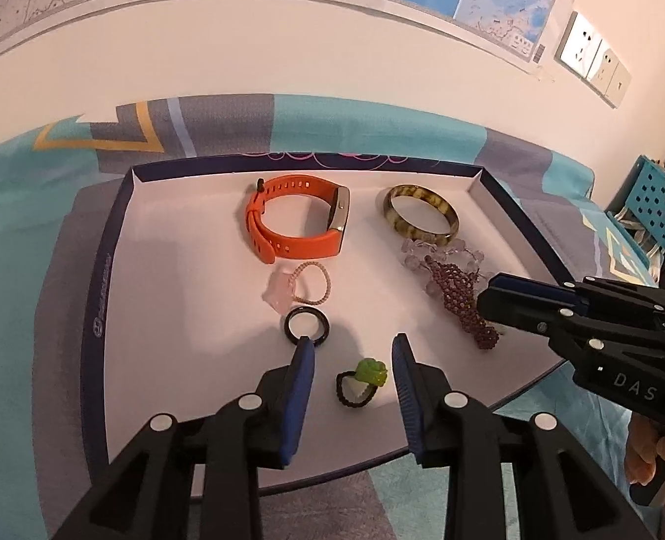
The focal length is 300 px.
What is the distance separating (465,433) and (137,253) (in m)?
0.180

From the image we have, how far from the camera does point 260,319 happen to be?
146 millimetres

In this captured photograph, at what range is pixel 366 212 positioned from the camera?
0.214 m

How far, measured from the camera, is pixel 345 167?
0.214 metres

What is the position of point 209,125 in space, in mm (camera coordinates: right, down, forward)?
(-106, -120, 221)

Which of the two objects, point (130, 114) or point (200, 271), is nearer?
point (200, 271)

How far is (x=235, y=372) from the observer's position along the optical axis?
0.417ft

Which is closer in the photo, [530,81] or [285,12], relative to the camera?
[285,12]

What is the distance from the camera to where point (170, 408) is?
0.357ft

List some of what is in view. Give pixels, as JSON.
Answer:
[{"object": "pink bead bracelet", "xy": [308, 283]}, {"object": "blue perforated basket", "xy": [650, 196]}, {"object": "green-stone ring", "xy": [365, 378]}, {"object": "purple bead bracelet", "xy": [459, 294]}, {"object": "black ring", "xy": [307, 326]}, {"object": "amber bangle", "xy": [418, 216]}]

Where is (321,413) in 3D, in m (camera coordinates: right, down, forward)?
(-0.006, 0.063, 0.124)

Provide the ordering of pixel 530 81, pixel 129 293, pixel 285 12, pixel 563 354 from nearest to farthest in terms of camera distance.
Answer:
pixel 563 354 → pixel 129 293 → pixel 285 12 → pixel 530 81

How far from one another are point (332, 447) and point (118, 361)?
104 mm

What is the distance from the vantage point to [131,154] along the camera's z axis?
0.691ft

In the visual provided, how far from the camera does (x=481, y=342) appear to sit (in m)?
0.159

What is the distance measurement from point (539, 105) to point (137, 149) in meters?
0.482

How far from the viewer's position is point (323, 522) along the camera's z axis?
9.3 cm

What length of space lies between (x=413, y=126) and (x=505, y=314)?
0.730 ft
